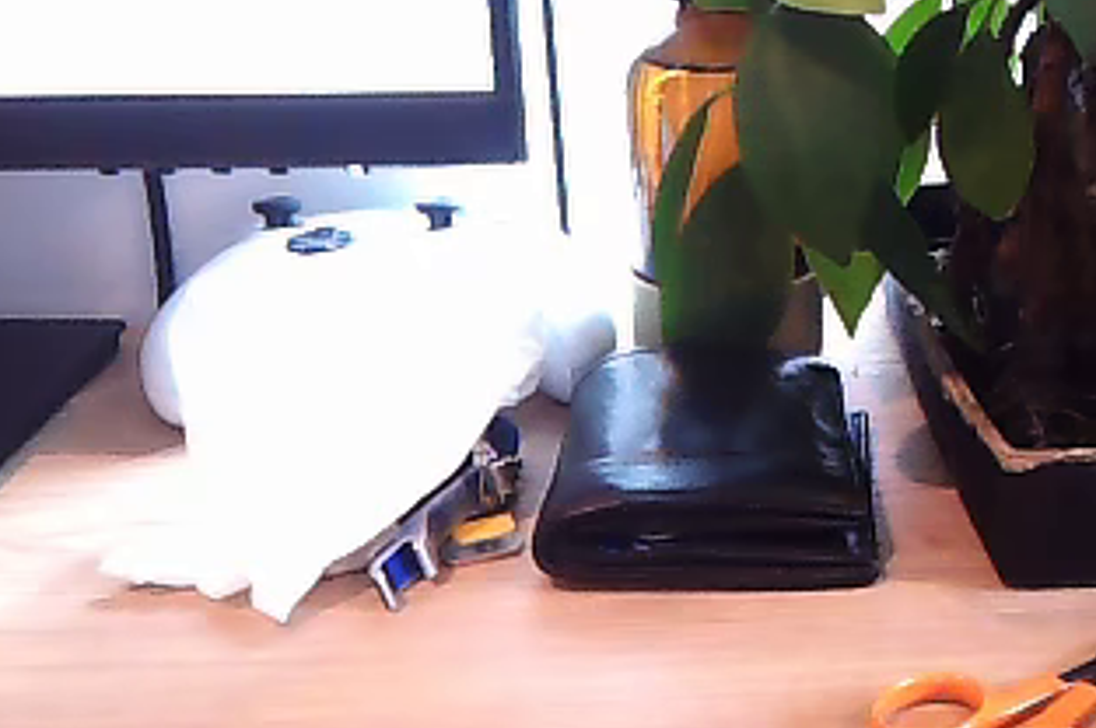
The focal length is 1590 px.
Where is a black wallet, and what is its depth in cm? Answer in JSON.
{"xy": [712, 470], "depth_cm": 44.1}
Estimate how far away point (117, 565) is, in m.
0.45
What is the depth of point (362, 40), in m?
0.40
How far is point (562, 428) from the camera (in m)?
0.53
